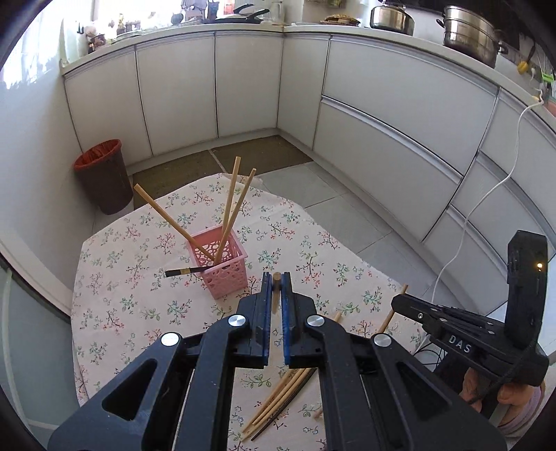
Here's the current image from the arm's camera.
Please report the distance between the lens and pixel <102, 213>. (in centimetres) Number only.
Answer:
81.7
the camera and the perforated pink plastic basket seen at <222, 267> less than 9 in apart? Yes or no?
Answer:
No.
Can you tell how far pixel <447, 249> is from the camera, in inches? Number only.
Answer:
23.6
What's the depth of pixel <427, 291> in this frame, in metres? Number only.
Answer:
0.663
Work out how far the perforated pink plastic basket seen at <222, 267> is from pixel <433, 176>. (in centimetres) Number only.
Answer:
70.9
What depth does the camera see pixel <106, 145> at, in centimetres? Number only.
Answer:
75.4
